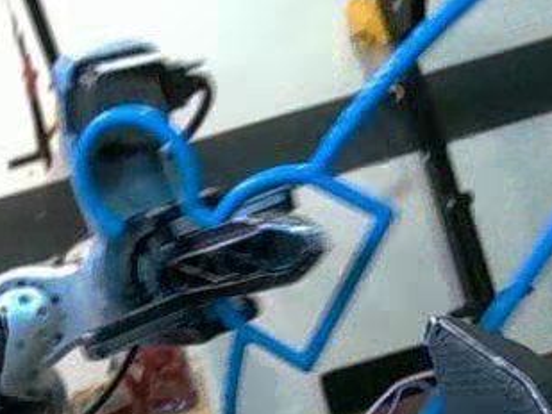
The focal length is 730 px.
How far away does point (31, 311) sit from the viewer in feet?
1.17

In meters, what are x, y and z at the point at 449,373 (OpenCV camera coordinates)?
(0.025, 0.024, 0.108)

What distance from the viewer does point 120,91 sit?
0.29 metres

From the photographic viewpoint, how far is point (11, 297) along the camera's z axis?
364mm

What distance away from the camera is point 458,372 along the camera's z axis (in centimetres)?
10.5

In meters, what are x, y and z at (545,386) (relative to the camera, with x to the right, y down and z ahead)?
(0.031, 0.021, 0.089)

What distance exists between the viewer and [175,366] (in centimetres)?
124.4

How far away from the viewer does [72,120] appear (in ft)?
0.97

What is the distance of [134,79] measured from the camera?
0.958 ft

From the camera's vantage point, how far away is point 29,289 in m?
0.36

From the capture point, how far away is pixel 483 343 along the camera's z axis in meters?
0.10
